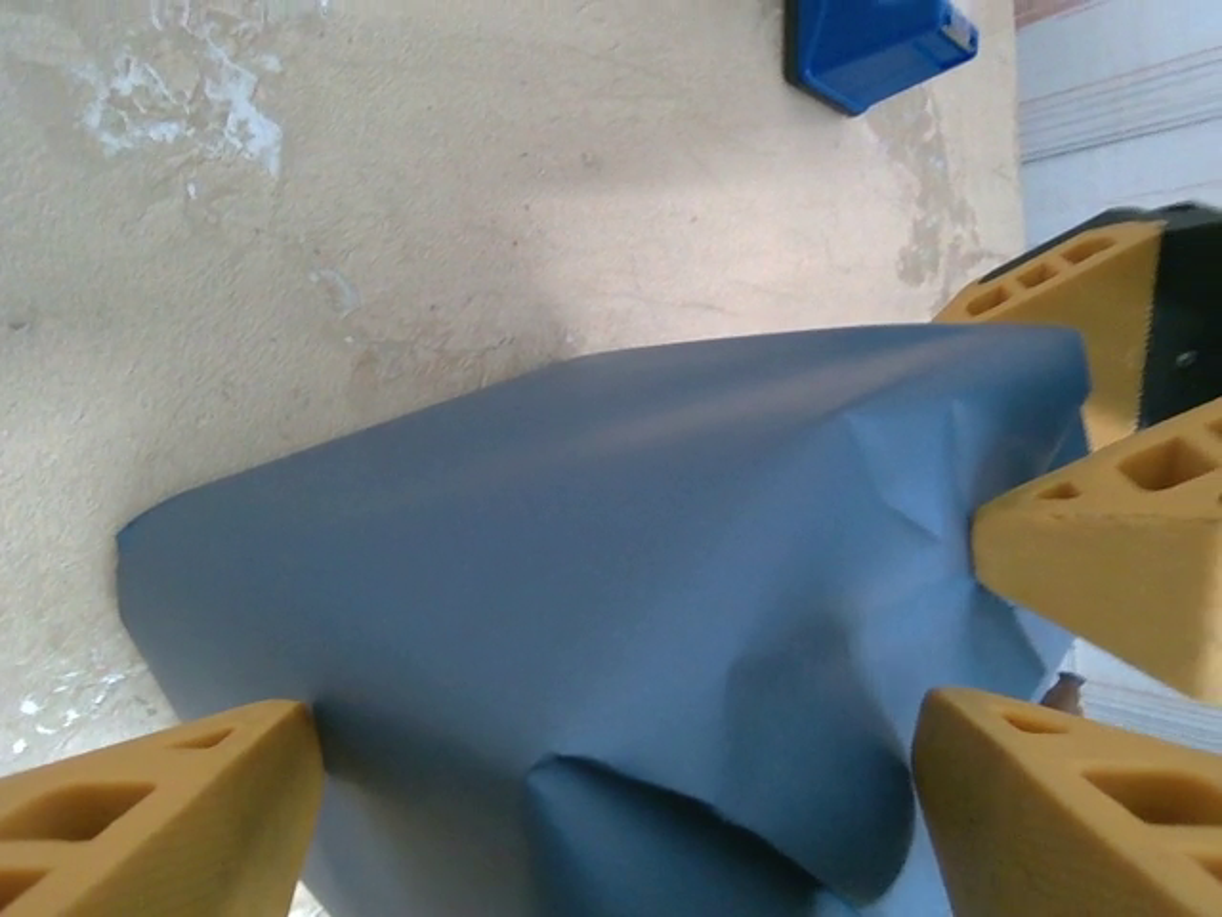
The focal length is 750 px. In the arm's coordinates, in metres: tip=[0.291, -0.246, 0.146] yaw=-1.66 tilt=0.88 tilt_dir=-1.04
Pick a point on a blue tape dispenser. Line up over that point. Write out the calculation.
Blue tape dispenser: at (877, 42)
Where the gripper would land: (609, 725)
Error right in the image ~ 0.235 m
Error up in the image ~ 0.213 m
Image right, in the arm's axes = (cos(yaw), sin(yaw)) = (cos(-1.66), sin(-1.66)) = (-0.089, -0.996)
Image up, in the arm's axes = (-sin(yaw), cos(yaw)) = (0.996, -0.089)
Move = error right * image right + error up * image up = 0.235 * (-0.089, -0.996) + 0.213 * (0.996, -0.089) = (0.191, -0.253) m
Target = tip + move = (0.291, -0.246) + (0.191, -0.253) = (0.482, -0.499) m
Length of the move = sqrt(0.191**2 + (-0.253)**2) = 0.317 m
Lined up to begin with (within 0.02 m)? 0.317 >= 0.02, so no
